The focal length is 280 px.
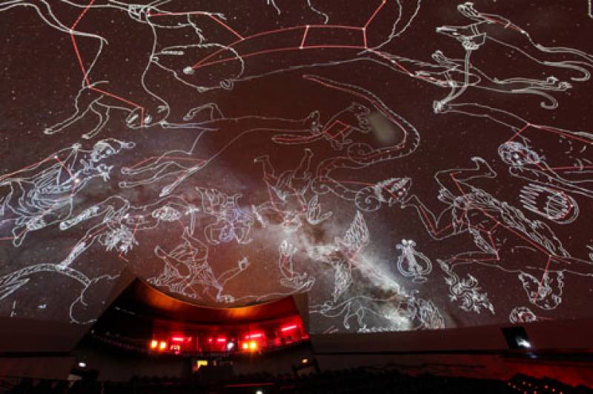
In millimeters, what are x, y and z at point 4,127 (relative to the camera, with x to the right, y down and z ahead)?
(-4694, -1113, 4449)

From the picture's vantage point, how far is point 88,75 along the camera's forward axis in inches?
160

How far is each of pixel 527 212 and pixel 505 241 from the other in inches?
47.9

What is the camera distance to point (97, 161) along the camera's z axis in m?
5.95

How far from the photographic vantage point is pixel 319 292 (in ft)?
36.3

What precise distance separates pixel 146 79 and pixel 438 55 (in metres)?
4.42

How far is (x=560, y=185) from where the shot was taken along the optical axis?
530 centimetres

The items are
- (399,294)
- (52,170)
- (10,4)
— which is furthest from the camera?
(399,294)

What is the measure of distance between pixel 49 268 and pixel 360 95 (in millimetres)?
9457

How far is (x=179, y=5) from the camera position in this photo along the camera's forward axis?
3.40 m

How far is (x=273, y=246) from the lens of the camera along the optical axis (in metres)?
9.90

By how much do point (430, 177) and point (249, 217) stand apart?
17.5ft

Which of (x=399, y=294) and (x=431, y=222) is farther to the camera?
(x=399, y=294)

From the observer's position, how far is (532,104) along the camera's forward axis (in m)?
4.34

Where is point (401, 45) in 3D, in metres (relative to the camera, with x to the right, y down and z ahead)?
(1.50, -2.17, 3.97)

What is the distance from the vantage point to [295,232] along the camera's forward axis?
947 centimetres

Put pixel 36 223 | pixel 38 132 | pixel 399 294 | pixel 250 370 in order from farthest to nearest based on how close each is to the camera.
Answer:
1. pixel 250 370
2. pixel 399 294
3. pixel 36 223
4. pixel 38 132

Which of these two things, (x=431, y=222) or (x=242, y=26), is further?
(x=431, y=222)

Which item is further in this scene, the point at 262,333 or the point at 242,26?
the point at 262,333

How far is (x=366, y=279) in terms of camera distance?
1023 centimetres

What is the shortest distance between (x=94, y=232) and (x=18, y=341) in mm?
3864

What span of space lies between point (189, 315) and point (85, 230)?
9.55 metres

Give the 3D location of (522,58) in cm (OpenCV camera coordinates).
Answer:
(305, -188, 374)
